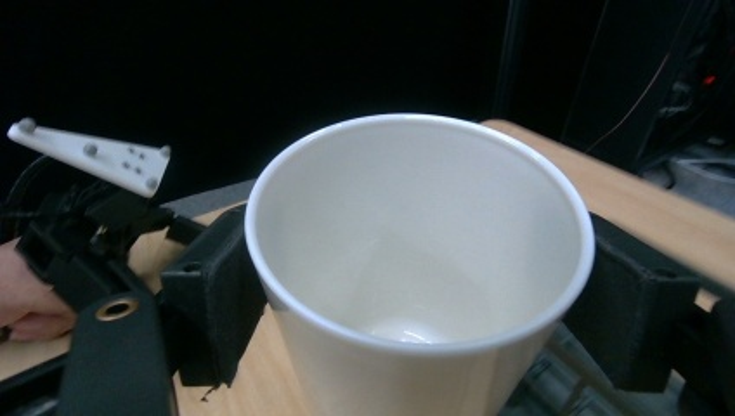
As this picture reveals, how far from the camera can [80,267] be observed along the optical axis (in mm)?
226

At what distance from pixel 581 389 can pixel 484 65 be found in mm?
1338

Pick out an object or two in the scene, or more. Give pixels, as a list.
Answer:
- empty cup (416, 260)

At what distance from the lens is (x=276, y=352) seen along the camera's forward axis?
263 millimetres

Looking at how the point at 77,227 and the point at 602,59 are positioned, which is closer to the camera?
the point at 77,227

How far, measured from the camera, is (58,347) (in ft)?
0.891

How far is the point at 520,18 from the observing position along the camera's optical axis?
1.226m

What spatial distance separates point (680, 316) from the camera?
0.210ft

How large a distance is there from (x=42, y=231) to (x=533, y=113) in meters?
1.422

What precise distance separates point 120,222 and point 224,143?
51.9 centimetres

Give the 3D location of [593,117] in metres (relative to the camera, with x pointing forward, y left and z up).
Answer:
(1.222, -0.745, 0.301)

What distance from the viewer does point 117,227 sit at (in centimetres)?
24.9

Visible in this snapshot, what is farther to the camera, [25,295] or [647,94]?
[647,94]

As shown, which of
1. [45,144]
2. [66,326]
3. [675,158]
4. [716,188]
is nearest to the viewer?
[45,144]

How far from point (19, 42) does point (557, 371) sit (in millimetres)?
688

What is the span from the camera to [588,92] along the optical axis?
116.7cm

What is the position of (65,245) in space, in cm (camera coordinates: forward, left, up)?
(22.7, 18.3, -2.2)

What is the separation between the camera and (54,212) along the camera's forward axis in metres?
0.227
